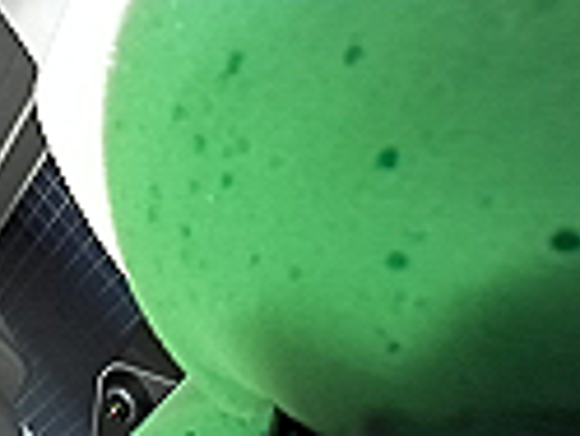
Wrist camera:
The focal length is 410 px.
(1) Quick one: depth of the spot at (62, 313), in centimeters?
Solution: 103.5 centimeters or so.
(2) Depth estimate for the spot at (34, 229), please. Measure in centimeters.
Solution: Somewhere near 99.5 centimeters.
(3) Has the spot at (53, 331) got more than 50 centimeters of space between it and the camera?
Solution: yes
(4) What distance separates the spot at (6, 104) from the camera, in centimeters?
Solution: 71.8 centimeters.
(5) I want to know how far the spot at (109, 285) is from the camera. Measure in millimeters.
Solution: Roughly 955 millimeters from the viewpoint.
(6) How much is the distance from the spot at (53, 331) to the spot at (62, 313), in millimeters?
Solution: It comes to 81 millimeters.
